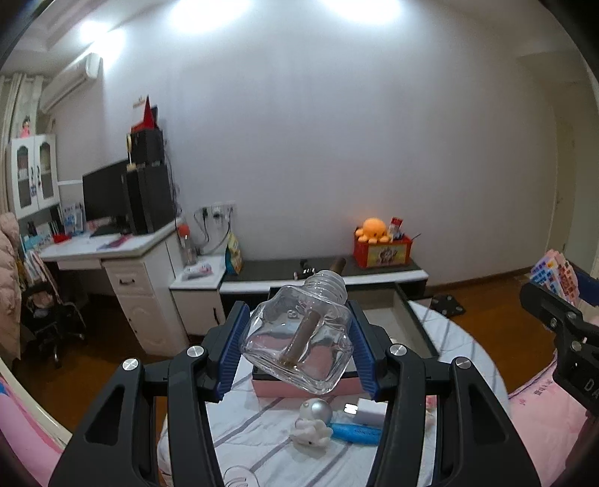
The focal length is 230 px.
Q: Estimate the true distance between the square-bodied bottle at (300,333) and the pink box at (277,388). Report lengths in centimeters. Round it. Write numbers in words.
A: Twenty-five centimetres
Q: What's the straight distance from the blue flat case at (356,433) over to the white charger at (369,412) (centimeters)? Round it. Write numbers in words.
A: Three centimetres
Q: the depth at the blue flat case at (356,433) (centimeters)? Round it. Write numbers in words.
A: Twenty-one centimetres
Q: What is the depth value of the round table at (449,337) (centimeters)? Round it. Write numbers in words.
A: Thirty-five centimetres
